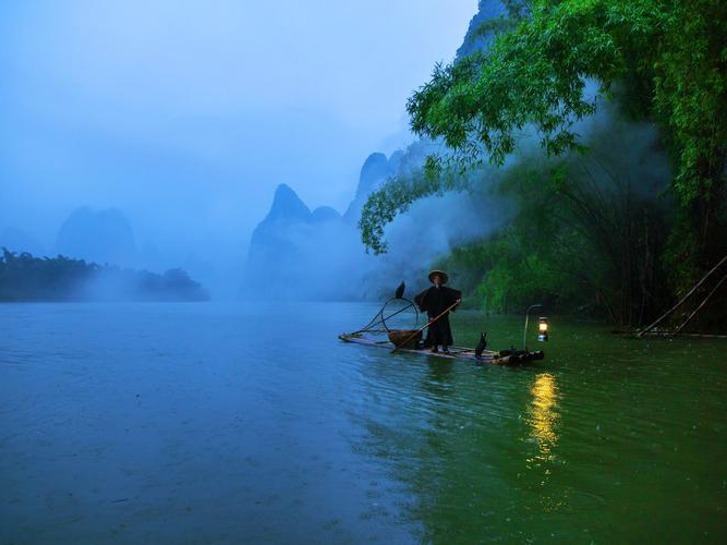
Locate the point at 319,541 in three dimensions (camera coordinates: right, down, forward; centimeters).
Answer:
(-21, 128, 259)

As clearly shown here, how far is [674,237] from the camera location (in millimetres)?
12497

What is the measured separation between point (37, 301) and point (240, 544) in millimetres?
75216

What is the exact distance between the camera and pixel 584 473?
11.2 feet

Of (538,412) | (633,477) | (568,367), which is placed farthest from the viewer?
(568,367)

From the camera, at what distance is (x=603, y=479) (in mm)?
3302

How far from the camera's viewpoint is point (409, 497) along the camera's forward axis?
3077mm

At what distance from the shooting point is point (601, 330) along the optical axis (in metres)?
14.9

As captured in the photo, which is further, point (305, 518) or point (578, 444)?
point (578, 444)

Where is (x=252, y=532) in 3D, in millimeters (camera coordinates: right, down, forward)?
(-548, 1284, 2697)

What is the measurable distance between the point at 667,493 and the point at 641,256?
12.2 meters

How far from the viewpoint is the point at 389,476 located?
11.3ft

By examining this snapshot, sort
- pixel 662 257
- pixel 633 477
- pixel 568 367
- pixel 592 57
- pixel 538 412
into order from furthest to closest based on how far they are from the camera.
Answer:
pixel 662 257 > pixel 568 367 > pixel 592 57 > pixel 538 412 > pixel 633 477

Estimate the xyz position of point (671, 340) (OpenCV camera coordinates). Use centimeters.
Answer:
(660, 146, 1147)

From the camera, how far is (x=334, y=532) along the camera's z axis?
2.67 m

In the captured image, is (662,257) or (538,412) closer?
(538,412)

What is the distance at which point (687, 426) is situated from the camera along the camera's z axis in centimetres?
452

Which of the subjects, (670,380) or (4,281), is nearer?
(670,380)

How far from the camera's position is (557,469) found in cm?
349

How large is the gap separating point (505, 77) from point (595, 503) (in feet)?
15.6

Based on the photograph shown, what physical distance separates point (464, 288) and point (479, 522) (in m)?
35.7

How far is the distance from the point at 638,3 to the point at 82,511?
7.70m

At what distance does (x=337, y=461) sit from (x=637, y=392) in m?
3.95
